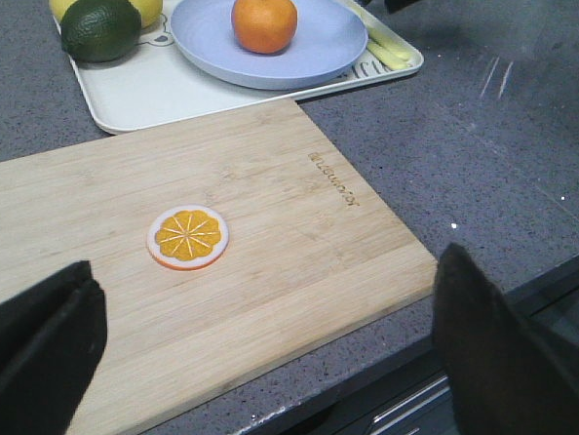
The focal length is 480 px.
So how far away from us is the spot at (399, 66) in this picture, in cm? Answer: Roughly 55.0 cm.
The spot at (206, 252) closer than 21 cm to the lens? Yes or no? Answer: No.
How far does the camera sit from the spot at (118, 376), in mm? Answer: Approximately 275 mm.
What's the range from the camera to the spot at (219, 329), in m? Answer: Its depth is about 0.301 m.
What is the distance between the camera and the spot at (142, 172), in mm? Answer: I'd estimate 384 mm.
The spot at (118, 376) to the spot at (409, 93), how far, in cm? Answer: Around 40.0 cm, point to point.
